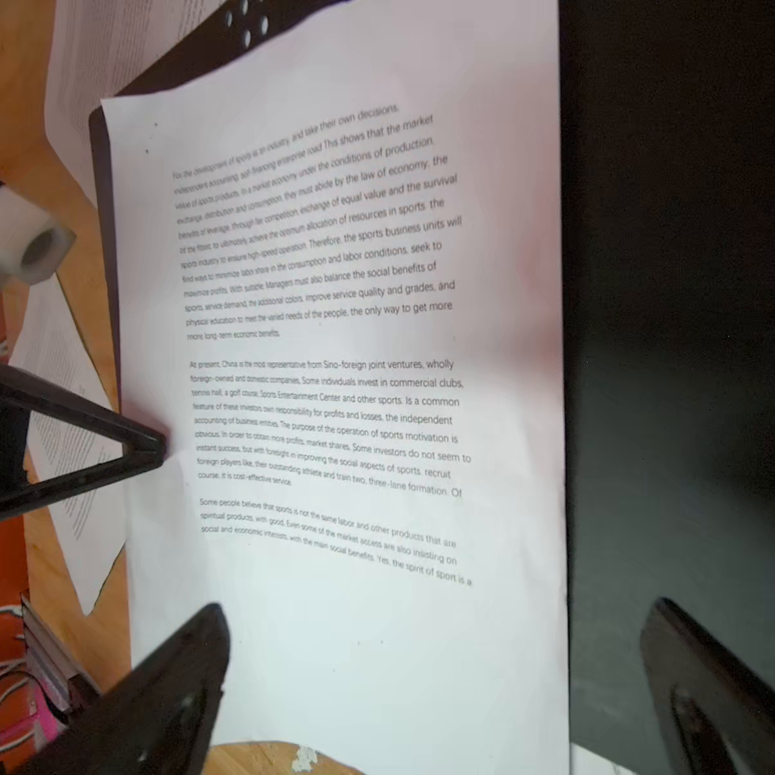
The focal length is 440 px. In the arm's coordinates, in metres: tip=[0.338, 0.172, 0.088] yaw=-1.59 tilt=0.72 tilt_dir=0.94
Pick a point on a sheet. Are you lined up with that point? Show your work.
Sheet: pixel (339, 186)
Spot straight below the gripper: (550, 517)
Error right in the picture ≈ -0.094 m
Error up in the picture ≈ 0.119 m
Picture right, in the arm's axes = (cos(yaw), sin(yaw)) = (cos(-1.59), sin(-1.59)) = (-0.019, -1.000)
Picture up, in the arm's axes = (-sin(yaw), cos(yaw)) = (1.000, -0.019)
Move = error right × picture right + error up × picture up = -0.094 × (-0.019, -1.000) + 0.119 × (1.000, -0.019) = (0.121, 0.092) m
Target = tip + move = (0.338, 0.172) + (0.121, 0.092) = (0.459, 0.264) m
Length of the move = √(0.121² + 0.092²) = 0.152 m
Lined up (within 0.02 m)? 0.152 ≥ 0.02, so no
